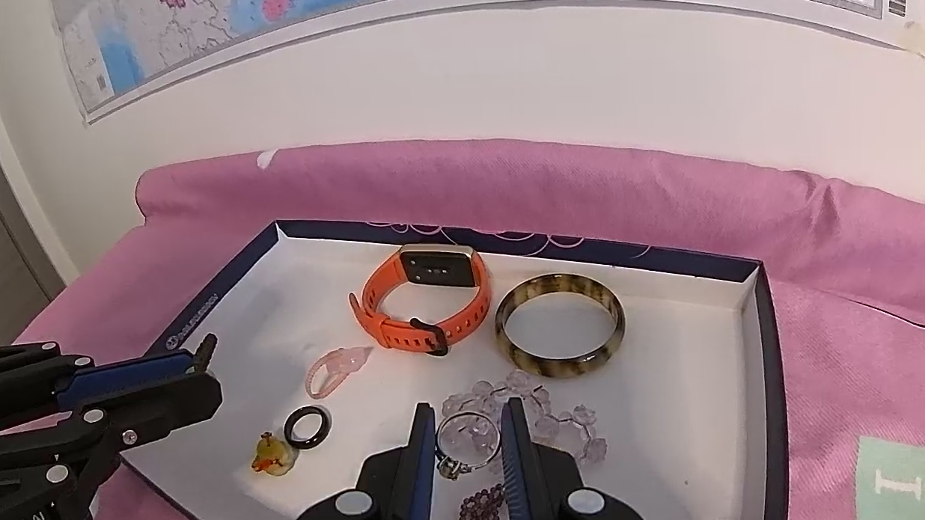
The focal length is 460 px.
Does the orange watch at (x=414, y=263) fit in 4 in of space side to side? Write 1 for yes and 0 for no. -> 1
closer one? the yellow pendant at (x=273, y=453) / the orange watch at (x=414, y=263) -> the yellow pendant
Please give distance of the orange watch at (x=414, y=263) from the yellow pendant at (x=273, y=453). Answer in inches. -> 4.9 in
